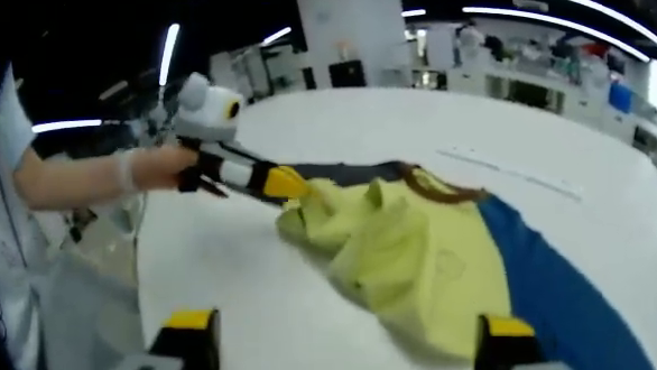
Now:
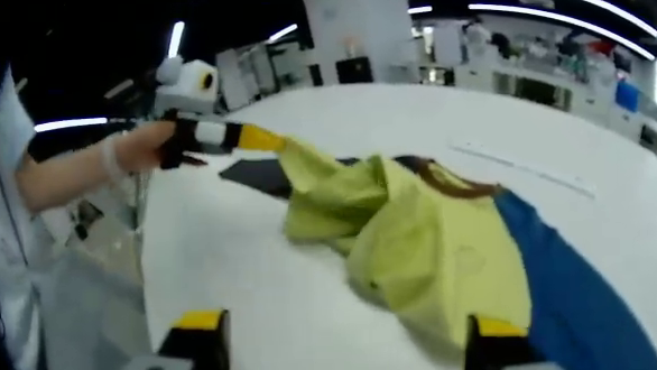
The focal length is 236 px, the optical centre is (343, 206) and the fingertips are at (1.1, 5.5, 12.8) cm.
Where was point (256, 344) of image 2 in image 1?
[245, 344]
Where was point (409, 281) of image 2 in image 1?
[392, 286]
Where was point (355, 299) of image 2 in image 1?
[341, 302]
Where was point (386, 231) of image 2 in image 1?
[374, 238]
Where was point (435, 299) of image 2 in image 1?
[414, 303]
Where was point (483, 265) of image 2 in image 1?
[464, 269]
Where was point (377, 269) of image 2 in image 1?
[362, 273]
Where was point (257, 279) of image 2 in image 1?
[248, 282]
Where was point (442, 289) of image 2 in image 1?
[420, 293]
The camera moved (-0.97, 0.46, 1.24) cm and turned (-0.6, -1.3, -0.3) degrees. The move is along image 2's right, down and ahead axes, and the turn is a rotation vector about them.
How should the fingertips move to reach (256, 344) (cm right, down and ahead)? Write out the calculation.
Match in image 1: (245, 344)
Lens distortion: too large to triangulate
Depth by eye ≈ 18.1 cm
Right of the camera ≈ -8.1 cm
Down from the camera ≈ 12.9 cm
From the fingertips = (right, down, depth) - fingertips = (-8.1, 12.9, 18.1) - (1.1, 5.5, 12.8) = (-9.2, 7.4, 5.3) cm
Between the fingers? no
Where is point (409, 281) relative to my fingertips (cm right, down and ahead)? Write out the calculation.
Match in image 1: (392, 286)
Lens distortion: too large to triangulate
Depth by eye ≈ 18.4 cm
Right of the camera ≈ 5.5 cm
Down from the camera ≈ 6.3 cm
From the fingertips = (right, down, depth) - fingertips = (5.5, 6.3, 18.4) - (1.1, 5.5, 12.8) = (4.4, 0.8, 5.6) cm
Between the fingers? no
